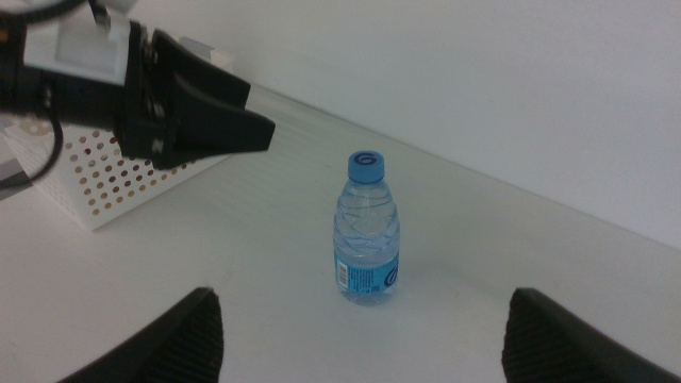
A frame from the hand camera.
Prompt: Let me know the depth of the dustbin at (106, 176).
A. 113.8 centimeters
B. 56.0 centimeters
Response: B

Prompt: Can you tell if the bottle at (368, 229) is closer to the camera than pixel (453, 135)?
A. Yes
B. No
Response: A

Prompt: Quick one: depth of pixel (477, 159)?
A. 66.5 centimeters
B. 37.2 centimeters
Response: A

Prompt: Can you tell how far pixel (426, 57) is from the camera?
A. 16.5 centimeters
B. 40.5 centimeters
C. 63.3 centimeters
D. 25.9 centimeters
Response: C

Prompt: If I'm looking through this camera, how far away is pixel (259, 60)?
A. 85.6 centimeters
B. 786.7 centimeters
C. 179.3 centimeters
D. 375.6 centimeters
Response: A

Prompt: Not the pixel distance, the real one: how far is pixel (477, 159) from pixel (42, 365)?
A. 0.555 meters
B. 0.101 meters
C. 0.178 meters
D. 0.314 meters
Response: A

